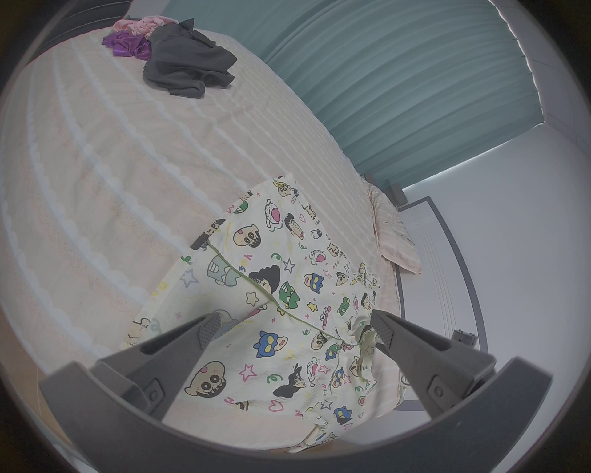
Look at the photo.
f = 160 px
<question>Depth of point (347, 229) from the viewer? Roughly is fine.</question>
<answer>56 cm</answer>
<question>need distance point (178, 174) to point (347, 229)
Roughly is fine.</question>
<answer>52 cm</answer>
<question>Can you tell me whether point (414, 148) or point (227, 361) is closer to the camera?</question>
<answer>point (227, 361)</answer>
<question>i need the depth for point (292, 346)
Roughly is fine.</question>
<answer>22 cm</answer>
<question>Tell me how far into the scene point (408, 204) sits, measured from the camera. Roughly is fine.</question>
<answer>127 cm</answer>
